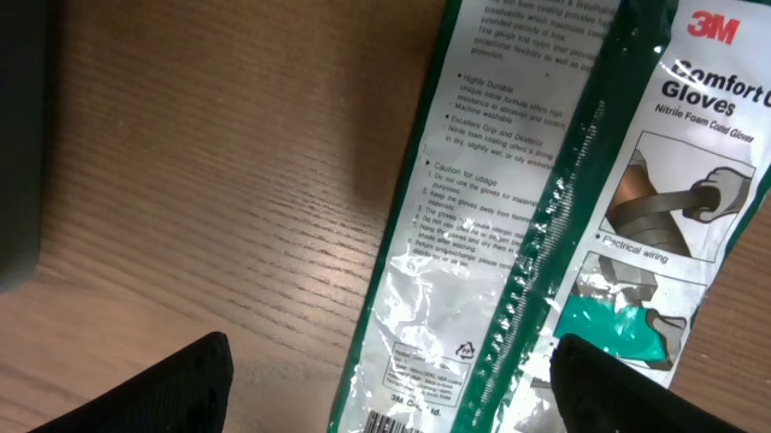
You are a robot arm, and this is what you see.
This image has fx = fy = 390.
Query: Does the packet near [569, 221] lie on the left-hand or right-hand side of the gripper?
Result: Right
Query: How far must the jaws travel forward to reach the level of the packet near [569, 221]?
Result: 6.6 cm
